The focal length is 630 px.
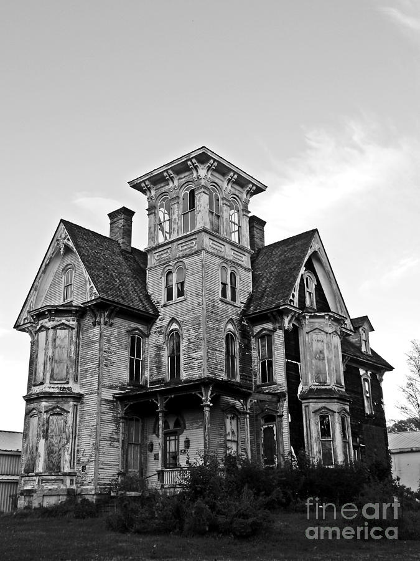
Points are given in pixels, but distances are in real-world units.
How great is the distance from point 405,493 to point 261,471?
4.55 meters

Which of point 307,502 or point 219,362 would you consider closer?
point 307,502

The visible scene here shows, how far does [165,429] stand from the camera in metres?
26.5

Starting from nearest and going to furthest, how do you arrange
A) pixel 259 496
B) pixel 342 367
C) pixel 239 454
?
pixel 259 496, pixel 239 454, pixel 342 367

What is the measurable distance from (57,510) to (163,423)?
16.3 ft

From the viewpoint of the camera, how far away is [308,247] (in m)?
30.0

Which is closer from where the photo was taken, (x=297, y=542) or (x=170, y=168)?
(x=297, y=542)

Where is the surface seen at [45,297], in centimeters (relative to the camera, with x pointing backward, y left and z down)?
(-3000, 781, 78)

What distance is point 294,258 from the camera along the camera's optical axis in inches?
1171

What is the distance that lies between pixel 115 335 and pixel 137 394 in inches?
119

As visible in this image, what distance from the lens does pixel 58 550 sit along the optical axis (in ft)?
44.4

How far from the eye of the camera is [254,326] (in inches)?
1129

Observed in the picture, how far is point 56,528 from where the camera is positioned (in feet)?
60.5

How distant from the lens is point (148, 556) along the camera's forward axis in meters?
12.8

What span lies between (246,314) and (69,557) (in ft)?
55.3

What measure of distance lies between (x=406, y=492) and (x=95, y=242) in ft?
57.7

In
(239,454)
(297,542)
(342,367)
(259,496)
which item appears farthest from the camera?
(342,367)

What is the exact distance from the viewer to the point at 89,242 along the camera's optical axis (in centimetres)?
2952

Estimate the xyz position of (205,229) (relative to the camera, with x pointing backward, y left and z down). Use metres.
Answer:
(-28.25, 0.19, -2.30)

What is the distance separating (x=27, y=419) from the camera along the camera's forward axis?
26547mm

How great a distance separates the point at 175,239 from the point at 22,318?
8371mm

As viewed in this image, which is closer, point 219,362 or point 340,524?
point 340,524

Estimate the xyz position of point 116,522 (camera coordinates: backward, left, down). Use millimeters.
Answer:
(-16750, 2477, 6399)
